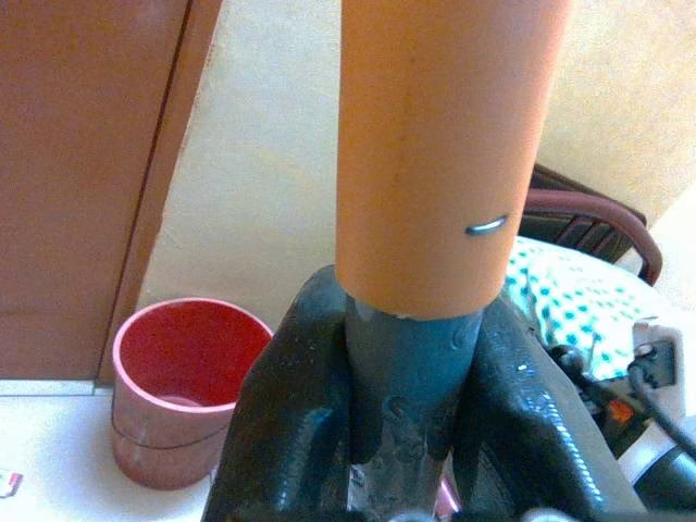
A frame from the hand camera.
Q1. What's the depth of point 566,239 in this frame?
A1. approx. 1022 mm

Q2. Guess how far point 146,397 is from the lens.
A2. approx. 682 mm

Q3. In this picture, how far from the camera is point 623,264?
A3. approx. 1120 mm

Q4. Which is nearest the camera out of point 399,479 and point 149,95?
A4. point 399,479

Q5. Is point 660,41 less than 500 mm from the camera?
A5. no

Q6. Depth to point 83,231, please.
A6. approx. 743 mm

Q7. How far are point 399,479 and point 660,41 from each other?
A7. approx. 1172 mm

